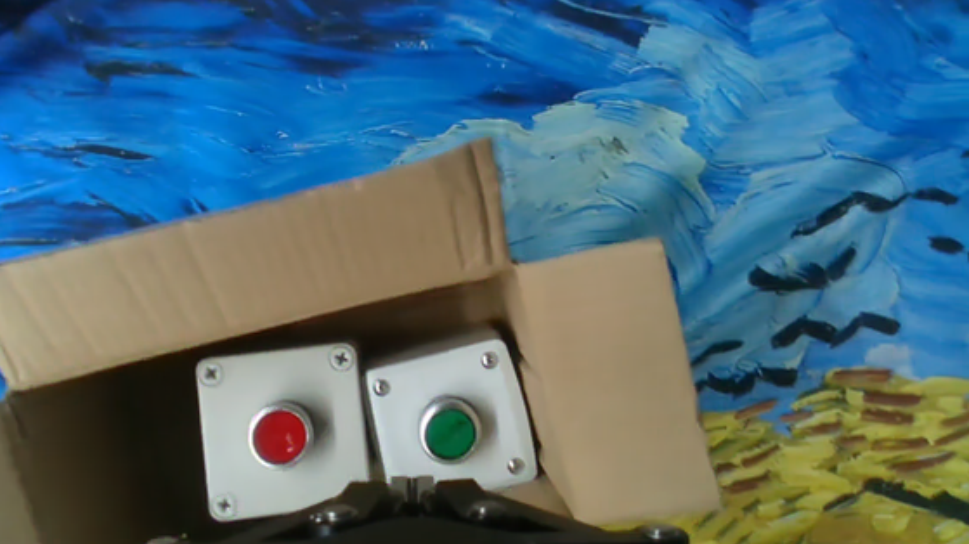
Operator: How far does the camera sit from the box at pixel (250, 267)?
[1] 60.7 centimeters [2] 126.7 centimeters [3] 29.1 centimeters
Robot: [3] 29.1 centimeters
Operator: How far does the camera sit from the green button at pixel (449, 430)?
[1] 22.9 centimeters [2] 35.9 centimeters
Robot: [2] 35.9 centimeters
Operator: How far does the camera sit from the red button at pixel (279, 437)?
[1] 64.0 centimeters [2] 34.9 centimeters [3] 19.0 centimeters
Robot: [2] 34.9 centimeters
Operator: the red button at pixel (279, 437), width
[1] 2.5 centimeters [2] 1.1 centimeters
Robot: [1] 2.5 centimeters
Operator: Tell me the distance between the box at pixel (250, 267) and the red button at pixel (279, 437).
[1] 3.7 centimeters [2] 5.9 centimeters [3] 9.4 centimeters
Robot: [3] 9.4 centimeters
